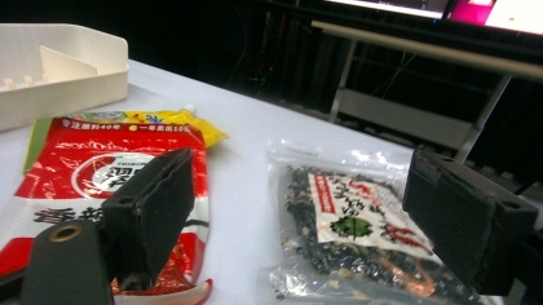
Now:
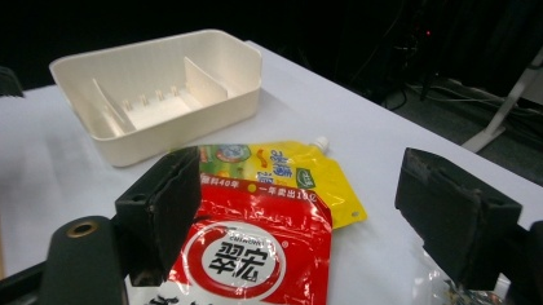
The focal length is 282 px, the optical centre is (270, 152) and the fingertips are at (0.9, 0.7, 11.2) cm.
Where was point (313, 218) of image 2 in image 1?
[191, 143]
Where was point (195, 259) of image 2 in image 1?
[85, 180]
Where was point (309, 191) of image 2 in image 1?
[184, 124]
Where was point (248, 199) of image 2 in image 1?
[131, 136]
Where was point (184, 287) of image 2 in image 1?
[76, 200]
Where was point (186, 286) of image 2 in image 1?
[78, 198]
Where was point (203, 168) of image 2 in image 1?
[82, 121]
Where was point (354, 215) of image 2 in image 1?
[220, 135]
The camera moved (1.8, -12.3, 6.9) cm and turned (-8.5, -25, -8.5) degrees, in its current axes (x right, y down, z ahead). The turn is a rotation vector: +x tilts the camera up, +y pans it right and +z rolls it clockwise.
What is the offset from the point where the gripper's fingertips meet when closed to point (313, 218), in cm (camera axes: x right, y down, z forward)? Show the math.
Match in image 1: (191, 143)
Lens distortion: small
Corrected for the turn = (191, 143) rotated by (8.5, 25, 8.5) degrees = (321, 98)
Disparity in y = 98 − 218 = -120 px
Pixels from centre = 98 − 152 = -54 px
Depth = (focal length × move down − pixels from centre × move ahead) ÷ disparity = (282 × (-12.3) − (-54) × 6.9) ÷ (-120) = (-3468.6 − (-372.6)) ÷ (-120) = -3096 ÷ (-120) = 25.8 cm
Right of the camera = (x − centre x) × depth ÷ focal length = (313 − 270) × 25.8 ÷ 282 = 3.9 cm
Down from the camera = (y − centre y) × depth ÷ focal length = (218 − 152) × 25.8 ÷ 282 = 6.0 cm
Offset = (right, down, depth) − fingertips = (3.9, 6.0, 25.8) − (0.9, 0.7, 11.2) = (3.0, 5.3, 14.6) cm
If I closed now, would that point be between the fingertips? no
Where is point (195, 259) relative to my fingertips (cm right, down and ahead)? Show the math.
Match in image 1: (85, 180)
Lens distortion: small
Corrected for the turn = (85, 180) rotated by (8.5, 25, 8.5) degrees = (230, 121)
Disparity in y = 121 − 259 = -138 px
Pixels from centre = 121 − 152 = -31 px
Depth = (focal length × move down − pixels from centre × move ahead) ÷ disparity = (282 × (-12.3) − (-31) × 6.9) ÷ (-138) = (-3468.6 − (-213.9)) ÷ (-138) = -3254.7 ÷ (-138) = 23.6 cm
Right of the camera = (x − centre x) × depth ÷ focal length = (195 − 270) × 23.6 ÷ 282 = -6.3 cm
Down from the camera = (y − centre y) × depth ÷ focal length = (259 − 152) × 23.6 ÷ 282 = 9.0 cm
Offset = (right, down, depth) − fingertips = (-6.3, 9.0, 23.6) − (0.9, 0.7, 11.2) = (-7.2, 8.3, 12.4) cm
If I closed now, would that point be between the fingertips? no
